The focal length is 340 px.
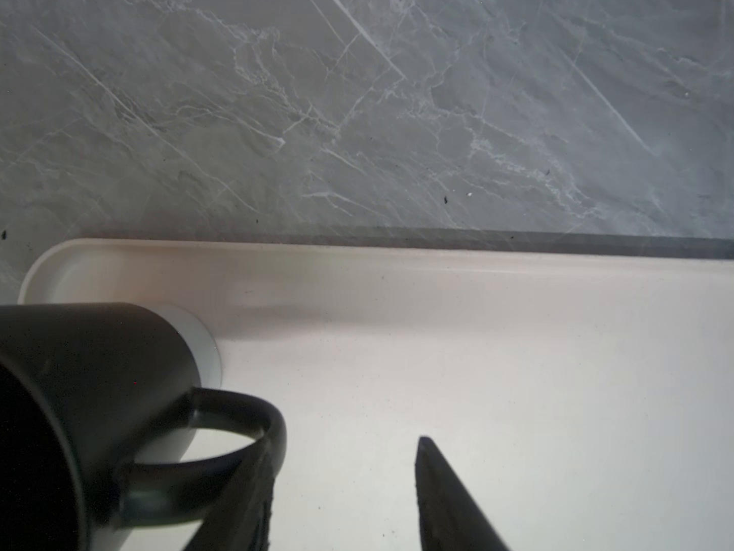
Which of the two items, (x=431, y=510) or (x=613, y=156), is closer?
(x=431, y=510)

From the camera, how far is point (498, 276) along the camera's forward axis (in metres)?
0.17

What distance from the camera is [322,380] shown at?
17.5cm

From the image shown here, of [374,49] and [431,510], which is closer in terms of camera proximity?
[431,510]

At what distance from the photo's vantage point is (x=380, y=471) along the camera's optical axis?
0.582 ft

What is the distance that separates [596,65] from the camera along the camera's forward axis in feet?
0.58

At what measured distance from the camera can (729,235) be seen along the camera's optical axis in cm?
18.0

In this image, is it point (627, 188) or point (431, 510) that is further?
point (627, 188)

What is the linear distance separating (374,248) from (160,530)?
0.581 ft

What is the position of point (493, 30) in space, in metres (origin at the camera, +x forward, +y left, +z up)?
(0.174, -0.064, 0.117)

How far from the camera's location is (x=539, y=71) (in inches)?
6.89

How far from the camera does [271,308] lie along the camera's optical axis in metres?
0.17

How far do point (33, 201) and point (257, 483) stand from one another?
7.82 inches

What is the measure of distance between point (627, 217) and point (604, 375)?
7.5cm

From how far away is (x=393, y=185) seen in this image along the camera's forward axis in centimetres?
17.5

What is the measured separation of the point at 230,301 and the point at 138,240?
5.2 cm

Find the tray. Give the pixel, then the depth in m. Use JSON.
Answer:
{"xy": [554, 387], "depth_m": 0.178}

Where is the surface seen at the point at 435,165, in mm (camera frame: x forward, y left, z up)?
(175, -34, 53)
